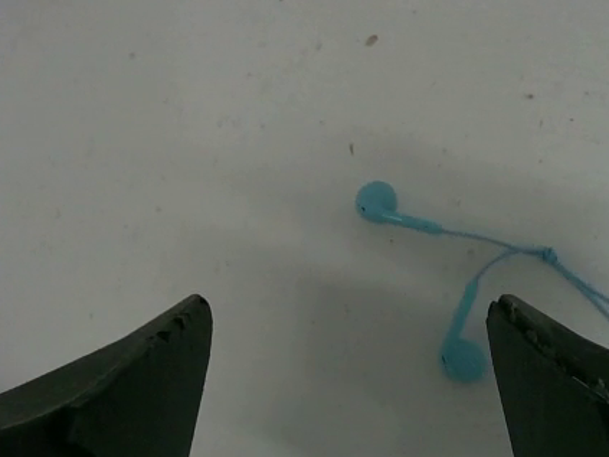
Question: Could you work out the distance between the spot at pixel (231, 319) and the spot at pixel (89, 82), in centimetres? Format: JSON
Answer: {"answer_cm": 15.0}

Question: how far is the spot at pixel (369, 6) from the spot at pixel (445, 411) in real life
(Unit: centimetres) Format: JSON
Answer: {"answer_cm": 16.8}

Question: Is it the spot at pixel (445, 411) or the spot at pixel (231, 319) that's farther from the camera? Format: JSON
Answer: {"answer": "spot at pixel (231, 319)"}

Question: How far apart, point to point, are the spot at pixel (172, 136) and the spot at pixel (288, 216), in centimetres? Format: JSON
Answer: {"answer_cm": 7.6}

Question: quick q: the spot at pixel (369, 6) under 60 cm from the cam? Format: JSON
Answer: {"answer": true}

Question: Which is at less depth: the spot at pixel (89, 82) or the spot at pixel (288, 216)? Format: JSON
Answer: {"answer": "spot at pixel (288, 216)"}

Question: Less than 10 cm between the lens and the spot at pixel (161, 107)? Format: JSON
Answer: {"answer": false}

